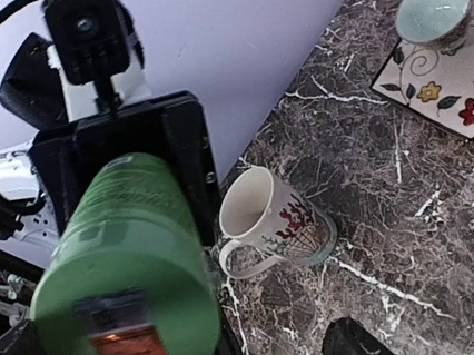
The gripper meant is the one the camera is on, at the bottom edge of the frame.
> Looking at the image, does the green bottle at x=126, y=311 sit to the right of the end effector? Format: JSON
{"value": false}
